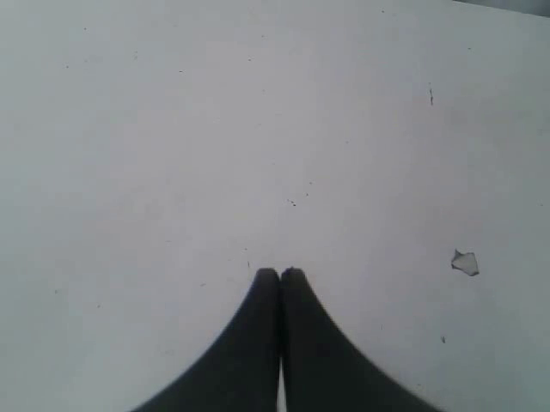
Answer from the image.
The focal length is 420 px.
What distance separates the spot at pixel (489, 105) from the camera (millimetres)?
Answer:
About 451 mm
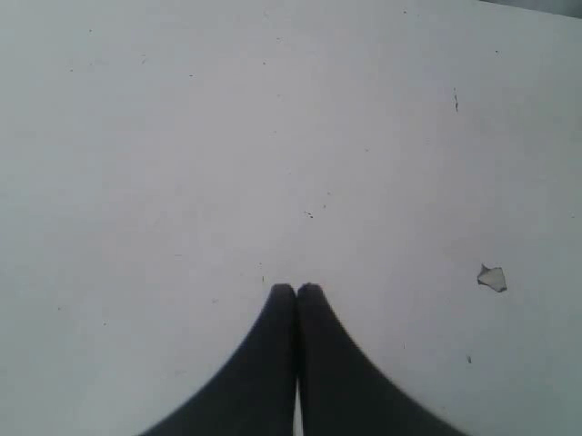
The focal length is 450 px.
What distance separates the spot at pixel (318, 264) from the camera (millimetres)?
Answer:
About 313 mm
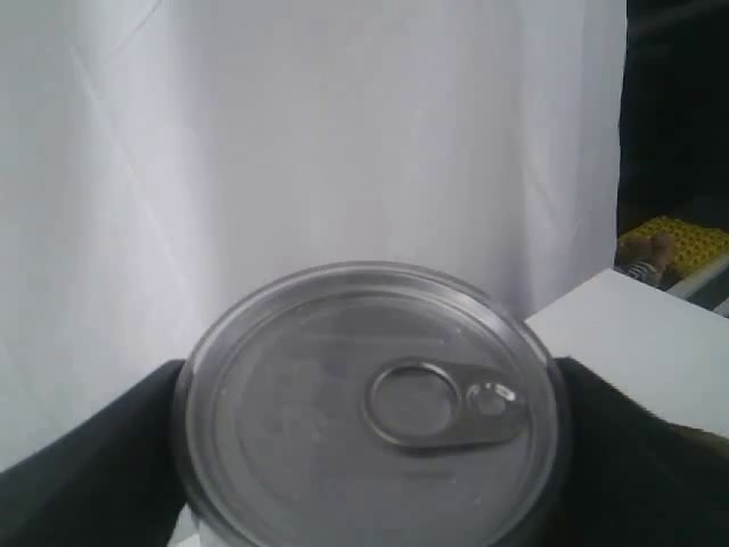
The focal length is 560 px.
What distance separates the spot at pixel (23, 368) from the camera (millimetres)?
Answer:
About 475 mm
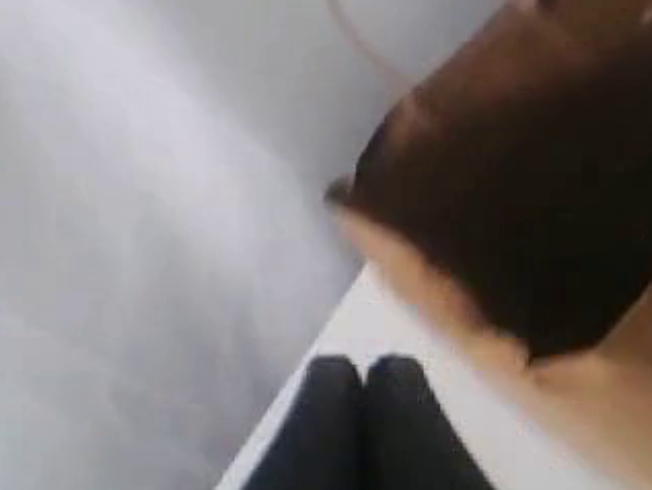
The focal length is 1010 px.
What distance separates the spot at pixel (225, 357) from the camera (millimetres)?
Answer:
About 784 mm
